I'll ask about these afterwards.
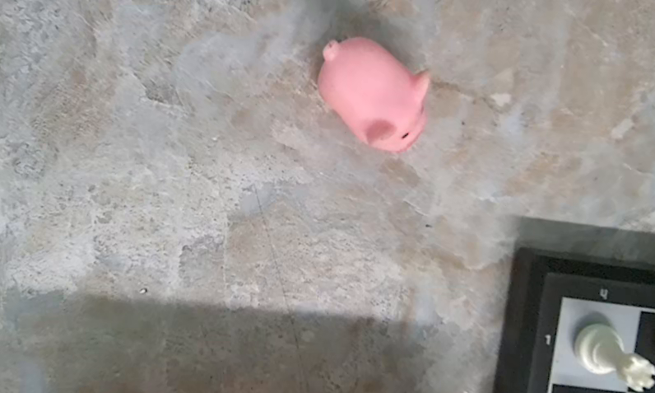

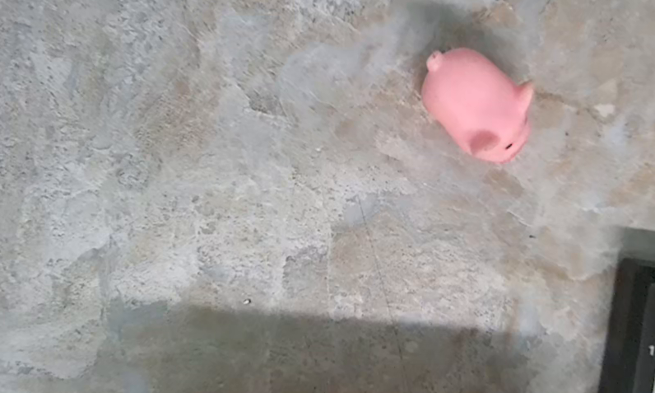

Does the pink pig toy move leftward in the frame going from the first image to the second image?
No

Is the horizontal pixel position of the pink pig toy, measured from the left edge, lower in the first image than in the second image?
Yes

